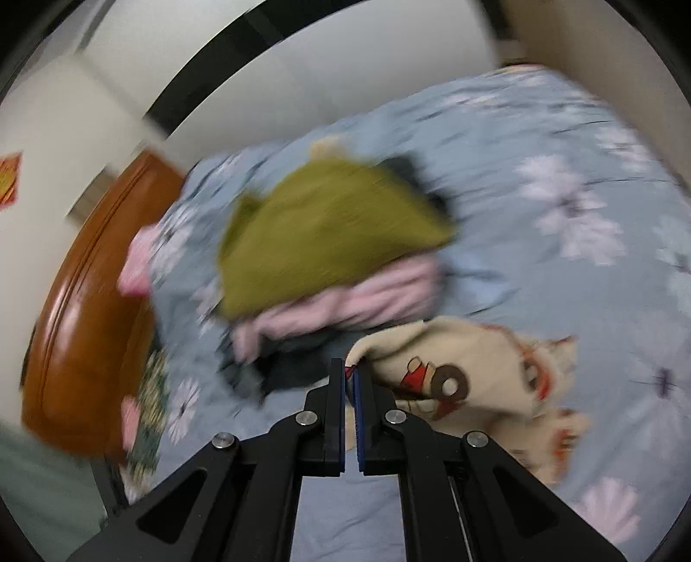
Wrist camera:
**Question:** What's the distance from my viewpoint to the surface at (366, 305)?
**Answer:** It's about 0.352 meters away.

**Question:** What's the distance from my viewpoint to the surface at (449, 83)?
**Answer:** It's about 0.714 meters away.

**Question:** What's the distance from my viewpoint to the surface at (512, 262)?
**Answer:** It's about 0.380 meters away.

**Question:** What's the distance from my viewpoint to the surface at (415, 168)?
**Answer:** It's about 0.486 meters away.

